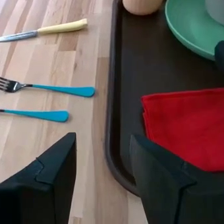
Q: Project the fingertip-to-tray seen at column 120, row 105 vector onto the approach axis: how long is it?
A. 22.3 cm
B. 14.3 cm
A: A
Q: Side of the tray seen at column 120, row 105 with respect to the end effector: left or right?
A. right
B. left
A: A
